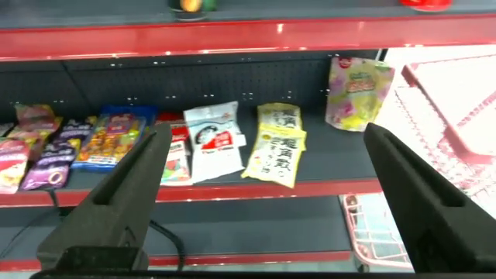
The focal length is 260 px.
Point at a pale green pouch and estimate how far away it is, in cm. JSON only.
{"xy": [358, 91], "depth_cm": 71.8}
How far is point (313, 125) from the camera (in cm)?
79.5
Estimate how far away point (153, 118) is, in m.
0.809
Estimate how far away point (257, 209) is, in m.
1.050
